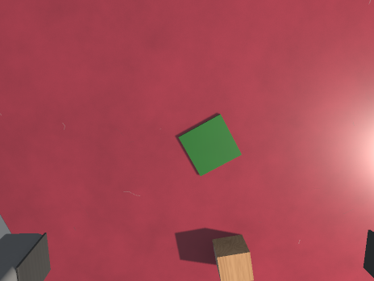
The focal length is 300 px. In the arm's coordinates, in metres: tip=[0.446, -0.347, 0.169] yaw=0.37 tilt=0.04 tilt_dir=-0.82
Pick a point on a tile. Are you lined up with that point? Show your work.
Tile: at (210, 144)
Where the gripper would land: (178, 126)
Error right in the picture: about 0.032 m
Error up in the picture: about -0.019 m
Picture right, in the arm's axes = (cos(yaw), sin(yaw)) = (cos(0.37), sin(0.37)) = (0.932, 0.362)
Picture up, in the arm's axes = (-sin(yaw), cos(yaw)) = (-0.362, 0.932)
Move = error right * picture right + error up * picture up = 0.032 * (0.932, 0.362) + (-0.019) * (-0.362, 0.932) = (0.037, -0.006) m
Goal = tip + move = (0.446, -0.347) + (0.037, -0.006) = (0.483, -0.353) m
Length of the move = sqrt(0.037^2 + (-0.006)^2) = 0.037 m
Lined up (within 0.02 m)? 0.037 >= 0.02, so no
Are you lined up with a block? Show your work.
Block: at (233, 259)
Where the gripper would land: (178, 126)
Error right in the picture: about 0.052 m
Error up in the picture: about -0.133 m
Picture right, in the arm's axes = (cos(yaw), sin(yaw)) = (cos(0.37), sin(0.37)) = (0.932, 0.362)
Picture up, in the arm's axes = (-sin(yaw), cos(yaw)) = (-0.362, 0.932)
Move = error right * picture right + error up * picture up = 0.052 * (0.932, 0.362) + (-0.133) * (-0.362, 0.932) = (0.097, -0.105) m
Goal = tip + move = (0.446, -0.347) + (0.097, -0.105) = (0.543, -0.452) m
Length of the move = sqrt(0.097^2 + (-0.105)^2) = 0.143 m
Lined up (within 0.02 m)? 0.143 >= 0.02, so no
